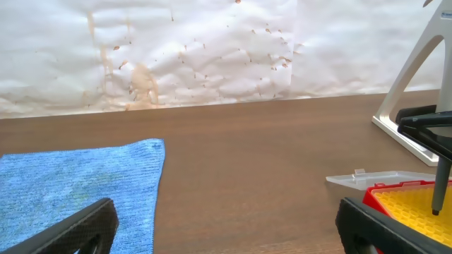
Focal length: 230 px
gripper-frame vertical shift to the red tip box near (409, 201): Down by 10.6 cm.
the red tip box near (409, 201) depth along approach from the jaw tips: 12.6 cm.
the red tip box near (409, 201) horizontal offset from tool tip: Right by 19.5 cm.
